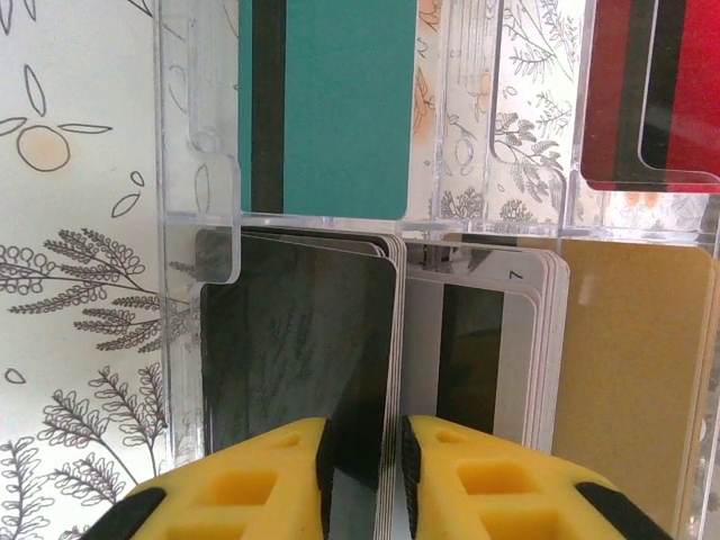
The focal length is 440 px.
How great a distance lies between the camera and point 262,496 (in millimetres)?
69

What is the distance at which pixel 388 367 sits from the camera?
84 mm

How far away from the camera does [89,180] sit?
0.097 meters

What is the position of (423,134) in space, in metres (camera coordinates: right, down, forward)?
(0.023, -0.051, 0.166)

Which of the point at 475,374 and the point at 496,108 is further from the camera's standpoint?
the point at 496,108

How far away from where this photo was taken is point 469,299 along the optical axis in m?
0.086

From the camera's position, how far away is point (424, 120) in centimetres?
16.5

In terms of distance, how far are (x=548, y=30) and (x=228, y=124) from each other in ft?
0.590

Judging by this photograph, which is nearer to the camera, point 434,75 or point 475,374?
point 475,374

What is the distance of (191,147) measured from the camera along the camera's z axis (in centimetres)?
11.1

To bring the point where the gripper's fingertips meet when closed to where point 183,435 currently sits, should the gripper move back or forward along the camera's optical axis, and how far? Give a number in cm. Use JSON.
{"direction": "forward", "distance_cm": 2.6}

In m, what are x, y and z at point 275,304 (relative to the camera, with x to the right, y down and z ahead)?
(-0.021, 0.008, 0.103)

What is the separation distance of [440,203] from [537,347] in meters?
0.107

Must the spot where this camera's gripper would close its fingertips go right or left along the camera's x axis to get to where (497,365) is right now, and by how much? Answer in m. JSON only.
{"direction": "right", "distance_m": 0.024}

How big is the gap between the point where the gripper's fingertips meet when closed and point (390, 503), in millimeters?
15

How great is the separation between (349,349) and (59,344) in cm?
6.6

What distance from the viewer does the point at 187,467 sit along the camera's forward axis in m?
0.069

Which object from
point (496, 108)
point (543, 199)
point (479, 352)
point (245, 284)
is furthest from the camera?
point (543, 199)

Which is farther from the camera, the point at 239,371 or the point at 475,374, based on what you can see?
the point at 239,371

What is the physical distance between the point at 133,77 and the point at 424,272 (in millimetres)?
80

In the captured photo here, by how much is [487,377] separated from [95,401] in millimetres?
91

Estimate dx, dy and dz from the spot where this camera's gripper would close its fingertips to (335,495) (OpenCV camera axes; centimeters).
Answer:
(-0.7, 1.4, 0.2)

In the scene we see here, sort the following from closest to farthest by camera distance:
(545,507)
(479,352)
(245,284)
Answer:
1. (545,507)
2. (479,352)
3. (245,284)

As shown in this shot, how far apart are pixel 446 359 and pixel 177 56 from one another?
95mm

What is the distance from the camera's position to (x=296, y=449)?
2.94 inches

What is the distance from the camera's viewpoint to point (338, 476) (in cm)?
9.5

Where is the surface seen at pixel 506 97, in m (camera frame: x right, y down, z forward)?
(0.066, -0.079, 0.199)
